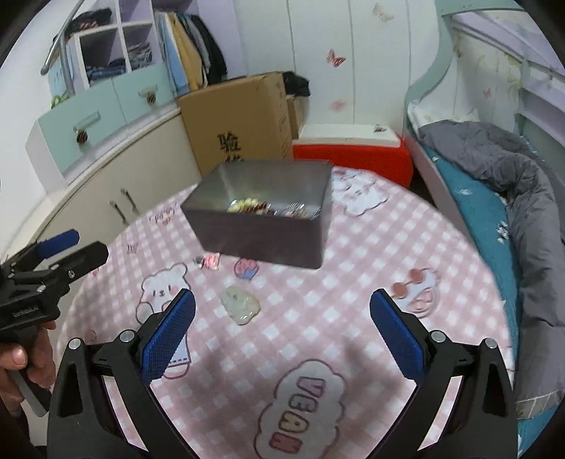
Q1. In this picture, how far from the camera is the pale green jade pendant seen at (241, 304)? Give it in metres.
A1. 0.189 meters

Q2. In this picture, how far from the camera is point (393, 129)? Give it in metres.
A2. 1.308 meters

Q3. In this picture, how far from the camera is the pink checked cloth seen at (353, 282)? Give it in metres.
A3. 0.193 meters

Q4. In this picture, how far from the camera is the grey metal tin seen at (268, 219)? Give it in metres.
A4. 0.179 meters

Q5. In this picture, how far from the camera is point (211, 345)? Give it in metres.
A5. 0.167 meters

Q6. In this picture, how far from the camera is point (430, 174)? Give it in metres.
A6. 0.912 meters

Q7. Say the depth of point (366, 293). Give it in metres.
A7. 0.183 meters

